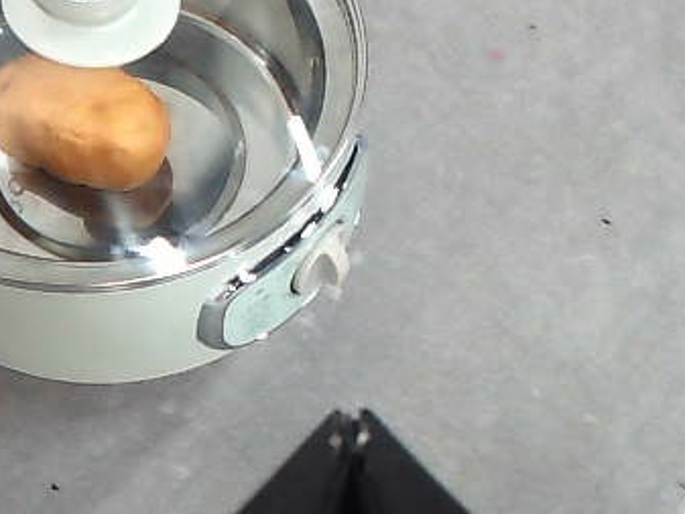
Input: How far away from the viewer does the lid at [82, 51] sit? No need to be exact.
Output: 37 cm
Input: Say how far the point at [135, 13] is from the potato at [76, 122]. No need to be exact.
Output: 8 cm
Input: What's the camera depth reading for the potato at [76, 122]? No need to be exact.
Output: 43 cm
